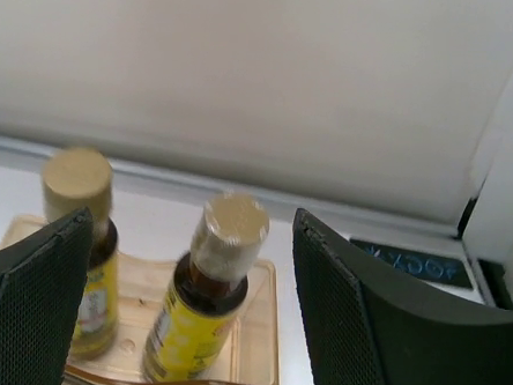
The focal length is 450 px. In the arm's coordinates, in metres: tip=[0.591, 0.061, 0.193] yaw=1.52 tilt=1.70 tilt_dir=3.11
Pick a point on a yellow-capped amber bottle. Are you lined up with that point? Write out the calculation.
Yellow-capped amber bottle: pixel (207, 289)
Where the gripper would land if lowered vertically: (148, 377)
Gap right in the picture ≈ 0.017 m
Gap up in the picture ≈ 0.012 m
Picture right, in the arm's axes = (cos(yaw), sin(yaw)) = (cos(1.52), sin(1.52)) = (0.051, 0.999)
Picture up, in the arm's axes = (-sin(yaw), cos(yaw)) = (-0.999, 0.051)
Move = gap right · picture right + gap up · picture up = 0.017 · (0.051, 0.999) + 0.012 · (-0.999, 0.051) = (-0.011, 0.018) m
New position = tip + move = (0.591, 0.061) + (-0.011, 0.018) = (0.580, 0.079) m
Distance to move = √((-0.011)² + 0.018²) = 0.021 m
Lined up (within 0.02 m)? 0.021 ≥ 0.02, so no
